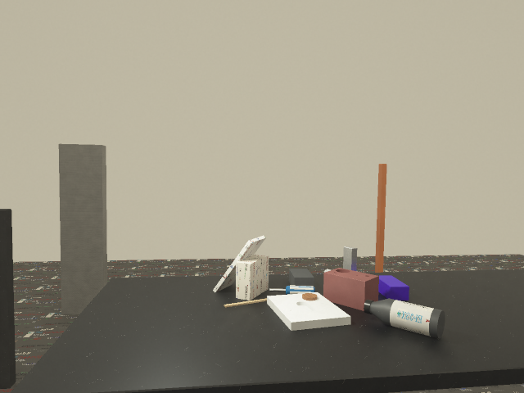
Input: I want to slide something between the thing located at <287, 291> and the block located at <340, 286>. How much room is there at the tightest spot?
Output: Around 1 inch
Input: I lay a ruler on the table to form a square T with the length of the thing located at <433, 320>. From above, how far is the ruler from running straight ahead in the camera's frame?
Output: Around 40 deg
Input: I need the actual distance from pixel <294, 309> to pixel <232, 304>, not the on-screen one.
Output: Around 6 inches
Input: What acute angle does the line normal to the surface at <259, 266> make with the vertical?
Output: Around 90 deg
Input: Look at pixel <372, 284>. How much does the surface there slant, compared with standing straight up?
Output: Around 1 deg
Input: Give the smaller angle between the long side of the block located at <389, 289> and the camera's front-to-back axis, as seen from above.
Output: Around 6 deg
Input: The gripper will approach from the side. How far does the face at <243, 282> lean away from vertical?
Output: Around 0 deg
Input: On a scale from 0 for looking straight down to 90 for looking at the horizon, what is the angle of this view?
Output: Around 86 deg
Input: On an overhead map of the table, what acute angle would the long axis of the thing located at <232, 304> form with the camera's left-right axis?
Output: Around 27 deg
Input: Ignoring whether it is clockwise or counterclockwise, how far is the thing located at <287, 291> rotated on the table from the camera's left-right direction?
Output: Around 4 deg
